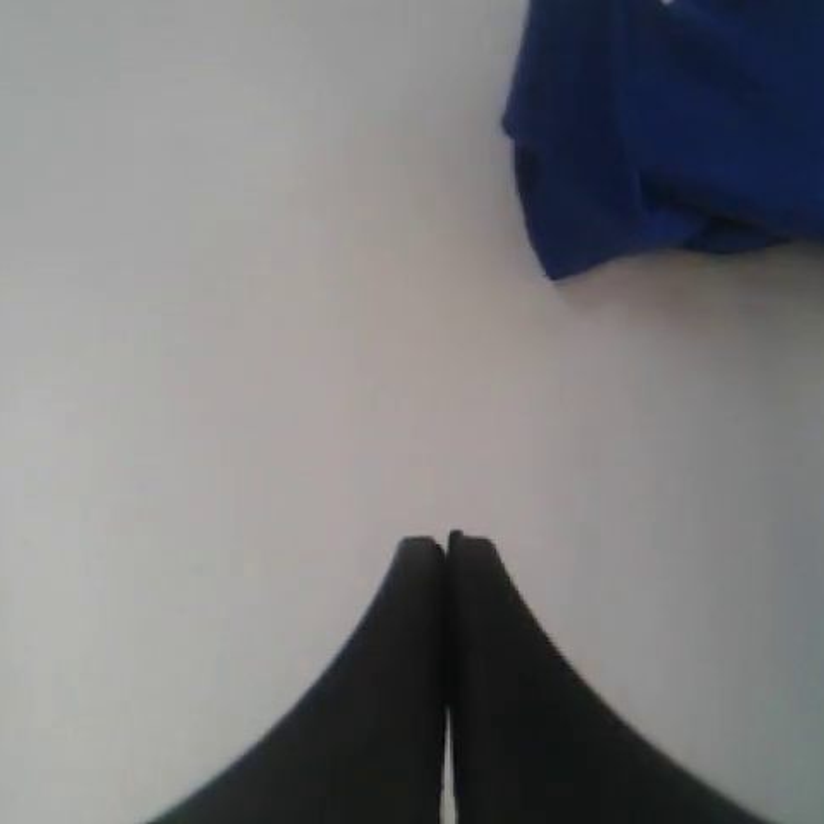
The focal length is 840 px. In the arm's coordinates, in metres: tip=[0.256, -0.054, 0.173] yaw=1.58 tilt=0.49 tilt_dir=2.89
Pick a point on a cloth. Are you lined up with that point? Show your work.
Cloth: pixel (694, 124)
Where the gripper would land: (372, 524)
Error right in the picture: about 0.109 m
Error up in the picture: about 0.137 m
Picture right, in the arm's axes = (cos(yaw), sin(yaw)) = (cos(1.58), sin(1.58)) = (-0.009, 1.000)
Picture up, in the arm's axes = (-sin(yaw), cos(yaw)) = (-1.000, -0.009)
Move = error right * picture right + error up * picture up = 0.109 * (-0.009, 1.000) + 0.137 * (-1.000, -0.009) = (-0.138, 0.108) m
New position = tip + move = (0.256, -0.054) + (-0.138, 0.108) = (0.118, 0.054) m
Length of the move = sqrt((-0.138)^2 + 0.108^2) = 0.175 m
Lined up (within 0.02 m)? 0.175 >= 0.02, so no
